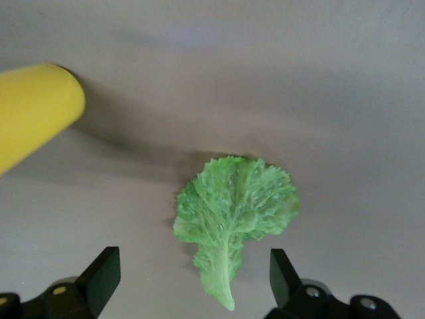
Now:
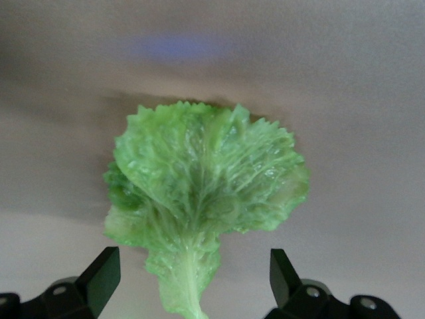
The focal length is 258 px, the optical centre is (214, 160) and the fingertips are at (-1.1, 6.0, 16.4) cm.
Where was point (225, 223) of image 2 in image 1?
[249, 226]
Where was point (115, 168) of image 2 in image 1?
[185, 192]
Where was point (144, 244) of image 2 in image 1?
[198, 241]
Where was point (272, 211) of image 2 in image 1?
[278, 221]
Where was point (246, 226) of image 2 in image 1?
[261, 231]
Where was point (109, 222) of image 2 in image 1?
[176, 227]
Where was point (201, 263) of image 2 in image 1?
[230, 259]
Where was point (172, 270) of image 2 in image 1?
[212, 261]
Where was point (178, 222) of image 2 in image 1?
[221, 226]
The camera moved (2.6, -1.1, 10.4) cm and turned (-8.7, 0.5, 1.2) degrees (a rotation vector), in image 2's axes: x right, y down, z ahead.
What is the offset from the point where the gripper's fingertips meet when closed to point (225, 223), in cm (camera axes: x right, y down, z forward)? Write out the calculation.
Match in image 1: (249, 226)
Lens distortion: small
Without the rotation = (249, 226) rotated by (8.7, -0.5, -1.2) degrees = (247, 185)
Disparity in y = 185 − 223 = -38 px
Pixels from centre = 185 − 160 = 25 px
Depth = (focal length × move down − pixels from centre × move ahead) ÷ disparity = (258 × (-1.1) − 25 × 10.4) ÷ (-38) = (-283.8 − 260) ÷ (-38) = -543.8 ÷ (-38) = 14.3 cm
Right of the camera = (x − centre x) × depth ÷ focal length = (225 − 214) × 14.3 ÷ 258 = 0.6 cm
Down from the camera = (y − centre y) × depth ÷ focal length = (223 − 160) × 14.3 ÷ 258 = 3.5 cm
Offset = (right, down, depth) − fingertips = (0.6, 3.5, 14.3) − (-1.1, 6.0, 16.4) = (1.7, -2.5, -2.1) cm
Would the fingertips close on that exact spot? no
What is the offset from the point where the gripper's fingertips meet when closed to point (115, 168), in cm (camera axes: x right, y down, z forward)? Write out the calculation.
Match in image 1: (185, 192)
Lens distortion: small
Without the rotation = (185, 192) rotated by (8.7, -0.5, -1.2) degrees = (183, 153)
Disparity in x = 183 − 115 = 68 px
Pixels from centre = 183 − 214 = -31 px
Depth = (focal length × move right − pixels from centre × move ahead) ÷ disparity = (258 × 2.6 − (-31) × 10.4) ÷ 68 = (670.8 − (-322.4)) ÷ 68 = 993.2 ÷ 68 = 14.6 cm
Right of the camera = (x − centre x) × depth ÷ focal length = (115 − 214) × 14.6 ÷ 258 = -5.6 cm
Down from the camera = (y − centre y) × depth ÷ focal length = (168 − 160) × 14.6 ÷ 258 = 0.5 cm
Offset = (right, down, depth) − fingertips = (-5.6, 0.5, 14.6) − (-1.1, 6.0, 16.4) = (-4.5, -5.5, -1.8) cm
Would the fingertips close on that exact spot? no
